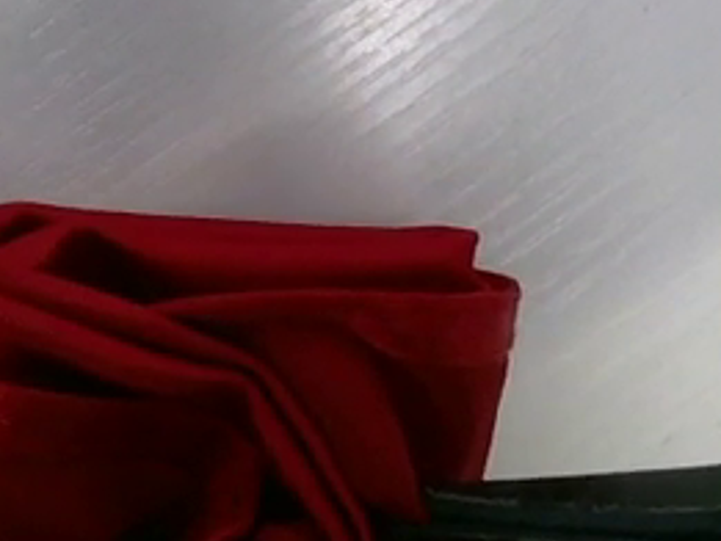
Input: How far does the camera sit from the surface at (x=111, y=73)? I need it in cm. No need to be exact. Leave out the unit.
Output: 13
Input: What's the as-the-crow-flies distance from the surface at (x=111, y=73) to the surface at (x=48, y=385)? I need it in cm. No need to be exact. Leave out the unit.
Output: 4
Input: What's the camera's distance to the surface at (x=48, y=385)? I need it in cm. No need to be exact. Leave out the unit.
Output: 12
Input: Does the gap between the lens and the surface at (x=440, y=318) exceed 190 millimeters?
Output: no
